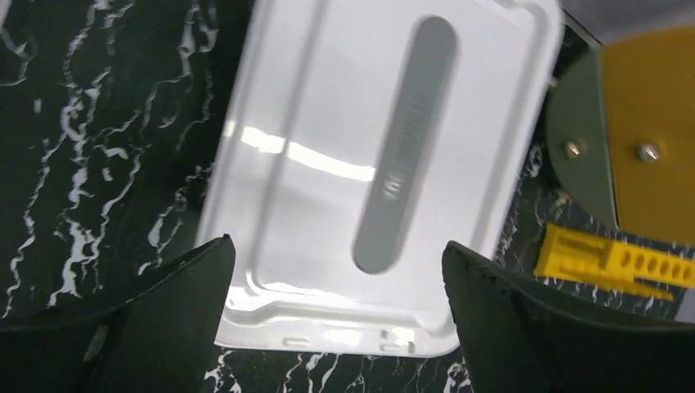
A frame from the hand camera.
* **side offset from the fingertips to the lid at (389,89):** Right 3.2cm
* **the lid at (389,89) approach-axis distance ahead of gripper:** 10.6cm
